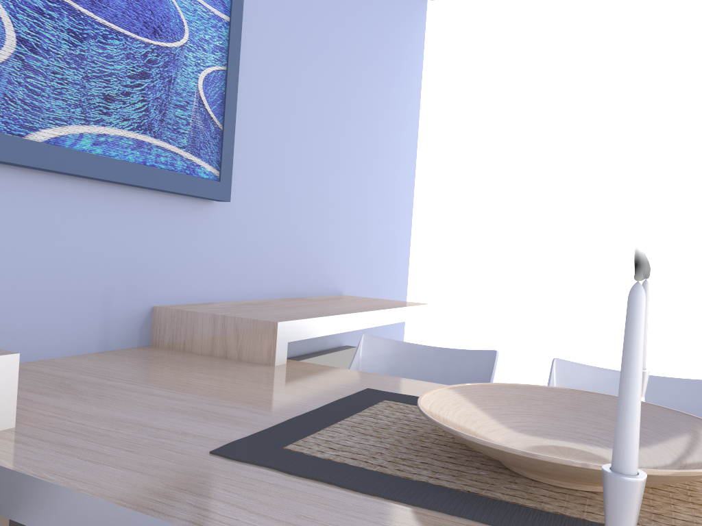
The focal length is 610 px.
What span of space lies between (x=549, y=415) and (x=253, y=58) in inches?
66.7

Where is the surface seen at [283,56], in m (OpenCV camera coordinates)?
(-0.27, -0.83, 2.43)

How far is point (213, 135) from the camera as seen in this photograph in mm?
1980

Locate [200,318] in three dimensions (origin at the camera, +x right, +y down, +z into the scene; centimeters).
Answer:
(-45, 16, 180)

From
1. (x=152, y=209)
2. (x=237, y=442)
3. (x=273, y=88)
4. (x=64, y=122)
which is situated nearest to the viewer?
(x=237, y=442)

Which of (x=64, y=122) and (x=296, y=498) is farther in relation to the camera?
(x=64, y=122)

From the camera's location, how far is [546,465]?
2.54ft

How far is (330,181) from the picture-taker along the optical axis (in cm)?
284

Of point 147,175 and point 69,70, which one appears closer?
point 69,70

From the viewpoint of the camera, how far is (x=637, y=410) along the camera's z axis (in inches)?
23.3

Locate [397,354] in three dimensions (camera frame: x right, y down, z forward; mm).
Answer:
(148, 292, 1939)

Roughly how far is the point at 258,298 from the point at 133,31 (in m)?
1.08

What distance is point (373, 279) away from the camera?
132 inches

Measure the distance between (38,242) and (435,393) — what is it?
1062 mm

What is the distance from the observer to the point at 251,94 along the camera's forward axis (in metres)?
2.26

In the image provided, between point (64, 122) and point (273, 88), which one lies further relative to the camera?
point (273, 88)

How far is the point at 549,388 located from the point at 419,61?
2.96m

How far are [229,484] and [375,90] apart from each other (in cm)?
271

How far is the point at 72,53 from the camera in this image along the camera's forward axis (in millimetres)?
1492

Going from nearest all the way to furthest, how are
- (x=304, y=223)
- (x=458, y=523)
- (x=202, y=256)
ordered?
1. (x=458, y=523)
2. (x=202, y=256)
3. (x=304, y=223)

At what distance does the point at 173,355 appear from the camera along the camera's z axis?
1732mm

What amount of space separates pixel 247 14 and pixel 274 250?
2.93 ft

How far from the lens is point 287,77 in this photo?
247 cm
